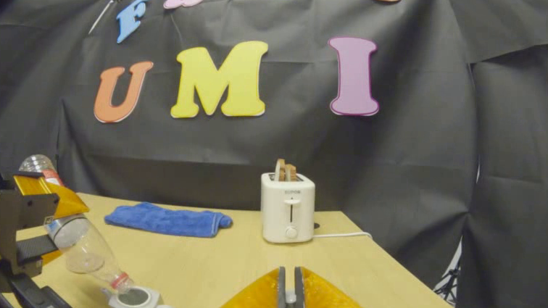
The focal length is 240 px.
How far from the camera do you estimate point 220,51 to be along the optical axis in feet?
2.463

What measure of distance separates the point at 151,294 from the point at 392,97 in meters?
0.788

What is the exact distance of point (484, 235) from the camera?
0.449 metres

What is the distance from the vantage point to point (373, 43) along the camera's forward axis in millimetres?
649

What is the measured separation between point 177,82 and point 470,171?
40.33 inches

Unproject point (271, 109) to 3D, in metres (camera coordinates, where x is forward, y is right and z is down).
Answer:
(0.735, -0.008, -0.160)

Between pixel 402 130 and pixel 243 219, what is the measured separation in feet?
1.916

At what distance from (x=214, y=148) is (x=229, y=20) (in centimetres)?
54.1

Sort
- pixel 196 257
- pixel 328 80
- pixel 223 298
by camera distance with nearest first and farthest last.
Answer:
pixel 223 298, pixel 196 257, pixel 328 80

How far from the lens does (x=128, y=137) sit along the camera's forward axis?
78.1 centimetres

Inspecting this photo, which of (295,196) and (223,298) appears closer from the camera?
(223,298)

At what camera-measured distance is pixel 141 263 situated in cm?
36.6

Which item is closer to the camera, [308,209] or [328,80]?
[308,209]

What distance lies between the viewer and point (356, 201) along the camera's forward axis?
0.749 m

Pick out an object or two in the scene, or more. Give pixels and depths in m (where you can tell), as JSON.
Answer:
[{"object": "white toaster", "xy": [287, 207], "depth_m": 0.521}, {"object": "wooden table", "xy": [219, 261], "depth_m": 0.422}, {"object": "bottle", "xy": [88, 251]}, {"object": "blue cloth", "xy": [168, 219], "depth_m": 0.597}]

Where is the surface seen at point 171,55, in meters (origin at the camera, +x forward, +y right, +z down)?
(0.780, -0.387, -0.434)

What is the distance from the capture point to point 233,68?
0.745 meters

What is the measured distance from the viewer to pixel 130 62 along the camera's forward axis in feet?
2.643
